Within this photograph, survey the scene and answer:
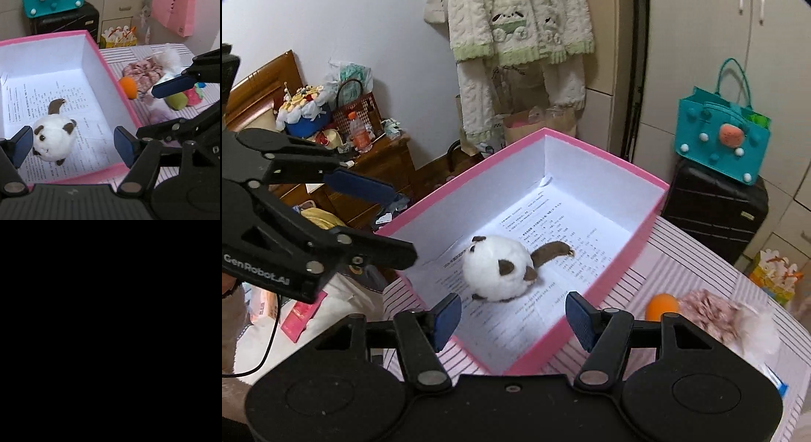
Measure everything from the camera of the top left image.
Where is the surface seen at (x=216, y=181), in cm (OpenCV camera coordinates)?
(4.2, 2.8, 6.5)

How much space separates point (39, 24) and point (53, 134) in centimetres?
75.0

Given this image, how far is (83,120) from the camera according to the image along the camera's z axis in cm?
38.7

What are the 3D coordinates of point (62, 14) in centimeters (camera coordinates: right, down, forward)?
(-22.0, -46.7, 87.0)

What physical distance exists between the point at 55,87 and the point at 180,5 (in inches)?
34.90

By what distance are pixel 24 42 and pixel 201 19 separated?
942 millimetres

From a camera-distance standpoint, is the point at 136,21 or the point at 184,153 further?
the point at 136,21

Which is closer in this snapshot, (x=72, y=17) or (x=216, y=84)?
(x=216, y=84)

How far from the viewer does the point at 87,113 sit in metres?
0.398

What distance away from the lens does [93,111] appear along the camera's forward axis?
1.323 ft

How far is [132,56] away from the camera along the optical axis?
21.23 inches

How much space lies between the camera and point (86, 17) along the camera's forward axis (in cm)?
92.7

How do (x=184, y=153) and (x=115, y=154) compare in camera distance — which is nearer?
(x=184, y=153)

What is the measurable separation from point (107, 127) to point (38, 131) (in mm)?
147

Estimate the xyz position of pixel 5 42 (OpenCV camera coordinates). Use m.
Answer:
(-0.202, -0.131, 0.332)

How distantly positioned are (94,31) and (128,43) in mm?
389

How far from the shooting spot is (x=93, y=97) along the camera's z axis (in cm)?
42.5

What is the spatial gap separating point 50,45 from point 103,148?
233 mm

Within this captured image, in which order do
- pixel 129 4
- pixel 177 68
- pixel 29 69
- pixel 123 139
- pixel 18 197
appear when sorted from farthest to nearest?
pixel 129 4, pixel 177 68, pixel 29 69, pixel 123 139, pixel 18 197

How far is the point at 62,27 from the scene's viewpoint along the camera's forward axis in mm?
895

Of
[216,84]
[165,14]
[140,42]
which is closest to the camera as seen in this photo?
[216,84]

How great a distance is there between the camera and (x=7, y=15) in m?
0.889

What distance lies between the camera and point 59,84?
43.1cm
